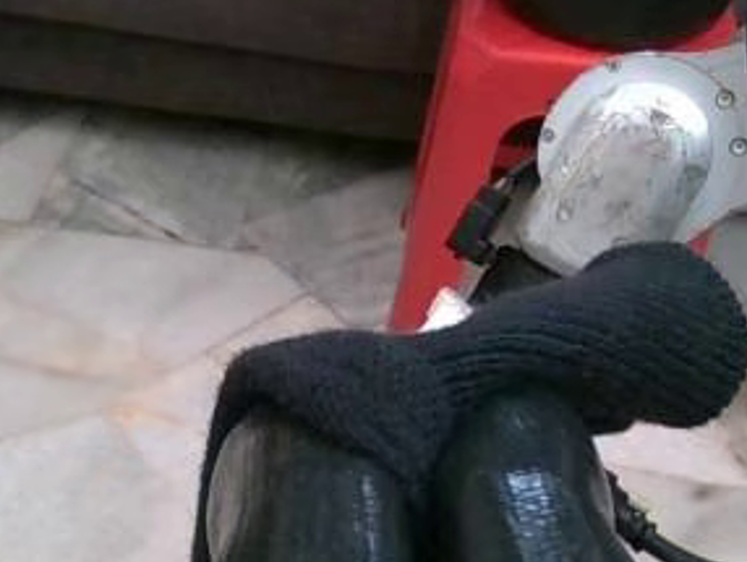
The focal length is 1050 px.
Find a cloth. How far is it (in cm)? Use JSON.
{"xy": [521, 354], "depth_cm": 8.7}
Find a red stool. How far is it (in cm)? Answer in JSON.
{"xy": [521, 79], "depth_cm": 94.6}
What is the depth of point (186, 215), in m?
1.453
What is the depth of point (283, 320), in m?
1.334
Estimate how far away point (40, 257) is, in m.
1.367
